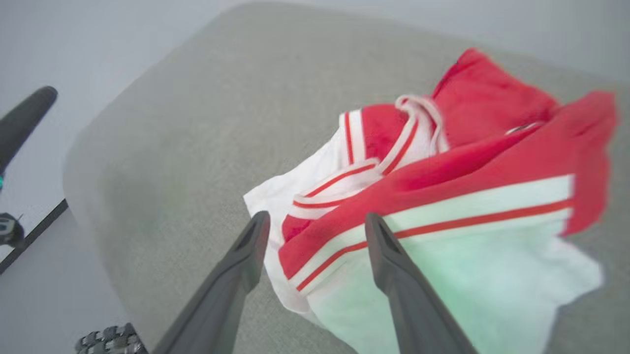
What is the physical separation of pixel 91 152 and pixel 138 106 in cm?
9.1

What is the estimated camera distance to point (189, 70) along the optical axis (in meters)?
0.375

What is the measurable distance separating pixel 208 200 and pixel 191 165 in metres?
0.054

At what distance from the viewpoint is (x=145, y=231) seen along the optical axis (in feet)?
0.801

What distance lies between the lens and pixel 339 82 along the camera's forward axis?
29.0cm

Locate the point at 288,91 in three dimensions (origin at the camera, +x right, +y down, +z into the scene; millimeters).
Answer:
(-30, -104, 296)

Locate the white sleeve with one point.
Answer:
[442, 276]

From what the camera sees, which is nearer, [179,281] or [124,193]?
[179,281]

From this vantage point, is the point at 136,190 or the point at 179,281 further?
the point at 136,190

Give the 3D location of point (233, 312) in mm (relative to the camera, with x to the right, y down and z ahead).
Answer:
(-23, 41, 71)

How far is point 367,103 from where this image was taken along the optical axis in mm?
261

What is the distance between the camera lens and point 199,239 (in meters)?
0.223

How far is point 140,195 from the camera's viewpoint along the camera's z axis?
0.268 meters

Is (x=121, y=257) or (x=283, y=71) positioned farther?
(x=283, y=71)

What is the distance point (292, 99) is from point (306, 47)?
0.117 metres

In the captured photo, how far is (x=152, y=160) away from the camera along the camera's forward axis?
28.7 cm

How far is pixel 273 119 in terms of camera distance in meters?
0.273

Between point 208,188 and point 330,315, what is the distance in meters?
0.171
